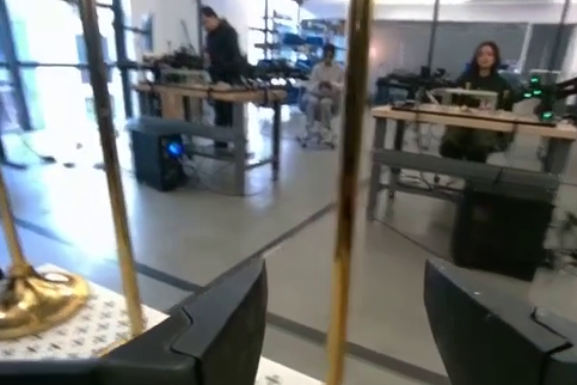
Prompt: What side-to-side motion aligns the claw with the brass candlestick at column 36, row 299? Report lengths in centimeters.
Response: Left 18.3 cm

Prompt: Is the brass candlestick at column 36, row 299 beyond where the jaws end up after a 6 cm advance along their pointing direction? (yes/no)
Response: Yes

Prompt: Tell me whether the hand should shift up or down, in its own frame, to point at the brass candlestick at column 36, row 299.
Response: Down

